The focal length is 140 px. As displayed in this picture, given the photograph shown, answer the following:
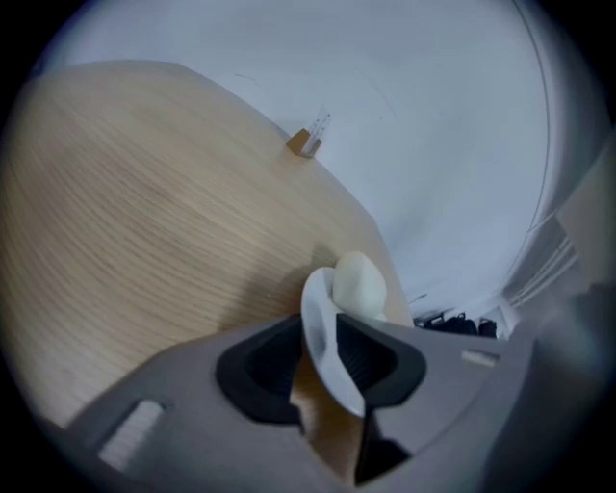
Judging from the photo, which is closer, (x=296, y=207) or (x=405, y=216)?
(x=296, y=207)

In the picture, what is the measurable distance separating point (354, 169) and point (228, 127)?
0.414 metres

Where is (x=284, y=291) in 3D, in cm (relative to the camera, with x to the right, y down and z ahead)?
(-2.3, 3.8, 11.6)

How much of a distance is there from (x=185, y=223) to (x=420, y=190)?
2.339 ft

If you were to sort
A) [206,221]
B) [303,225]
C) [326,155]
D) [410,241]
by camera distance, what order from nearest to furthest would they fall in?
[206,221]
[303,225]
[326,155]
[410,241]

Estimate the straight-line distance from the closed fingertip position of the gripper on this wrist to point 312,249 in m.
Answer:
0.081

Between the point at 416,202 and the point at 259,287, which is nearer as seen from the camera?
the point at 259,287

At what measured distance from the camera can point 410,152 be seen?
0.402 metres

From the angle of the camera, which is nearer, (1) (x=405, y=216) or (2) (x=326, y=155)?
(2) (x=326, y=155)

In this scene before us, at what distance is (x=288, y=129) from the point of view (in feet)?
1.224

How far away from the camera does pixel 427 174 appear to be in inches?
17.68

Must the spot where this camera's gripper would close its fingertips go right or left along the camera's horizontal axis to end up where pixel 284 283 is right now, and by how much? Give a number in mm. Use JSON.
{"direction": "left", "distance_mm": 31}

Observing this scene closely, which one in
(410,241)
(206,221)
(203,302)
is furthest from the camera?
(410,241)

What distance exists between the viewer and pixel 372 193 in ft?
1.728

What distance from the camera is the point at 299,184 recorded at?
0.803ft

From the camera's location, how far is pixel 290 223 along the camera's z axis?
16.8cm

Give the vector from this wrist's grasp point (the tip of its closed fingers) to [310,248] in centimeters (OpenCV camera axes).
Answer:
(-1.0, -5.0, 6.2)

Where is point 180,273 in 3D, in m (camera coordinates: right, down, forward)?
(-0.076, 0.016, 0.067)

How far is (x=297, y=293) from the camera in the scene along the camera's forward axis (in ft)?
0.412

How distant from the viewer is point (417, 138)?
0.361 m

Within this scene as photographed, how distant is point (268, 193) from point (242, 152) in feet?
0.256

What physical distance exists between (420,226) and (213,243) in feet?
2.716

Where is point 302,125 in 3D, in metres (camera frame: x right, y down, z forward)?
(-0.028, -0.364, 0.365)

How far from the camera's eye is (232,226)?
0.109 m

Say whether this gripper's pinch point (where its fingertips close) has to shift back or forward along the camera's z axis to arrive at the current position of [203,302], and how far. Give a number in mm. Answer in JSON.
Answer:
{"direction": "back", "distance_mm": 40}

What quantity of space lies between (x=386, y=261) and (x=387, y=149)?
0.376m

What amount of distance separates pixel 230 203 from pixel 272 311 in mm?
99
